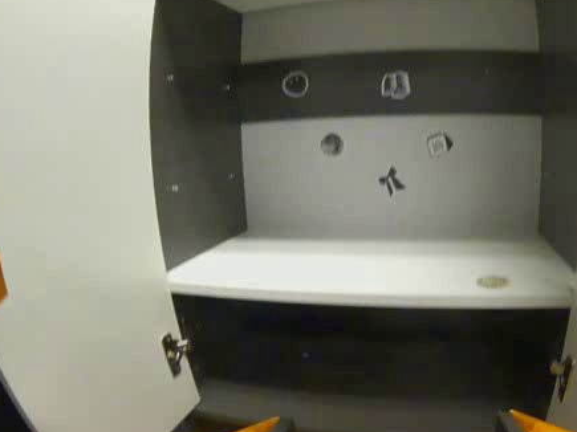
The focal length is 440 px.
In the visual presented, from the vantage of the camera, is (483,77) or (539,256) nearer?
(539,256)

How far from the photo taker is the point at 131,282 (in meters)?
0.439

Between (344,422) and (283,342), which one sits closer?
(344,422)

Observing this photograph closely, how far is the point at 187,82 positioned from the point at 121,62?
0.157 m

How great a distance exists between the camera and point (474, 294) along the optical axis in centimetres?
39.1

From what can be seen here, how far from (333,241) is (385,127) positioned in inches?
8.84

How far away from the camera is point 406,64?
0.629 metres

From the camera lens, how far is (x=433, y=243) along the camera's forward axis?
2.003 ft

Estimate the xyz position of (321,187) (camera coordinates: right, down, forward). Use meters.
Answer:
(0.055, -0.055, 0.715)

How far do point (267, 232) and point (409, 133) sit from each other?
315 mm

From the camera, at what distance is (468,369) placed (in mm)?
549

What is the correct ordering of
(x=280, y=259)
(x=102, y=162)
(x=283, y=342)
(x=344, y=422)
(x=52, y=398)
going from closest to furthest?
(x=52, y=398) → (x=102, y=162) → (x=344, y=422) → (x=280, y=259) → (x=283, y=342)

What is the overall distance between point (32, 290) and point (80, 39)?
0.256 metres

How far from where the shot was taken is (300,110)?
0.702 metres

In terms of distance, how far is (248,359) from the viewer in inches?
25.76

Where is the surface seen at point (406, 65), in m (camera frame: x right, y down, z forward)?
(0.179, -0.279, 0.630)

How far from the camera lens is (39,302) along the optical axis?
0.312m
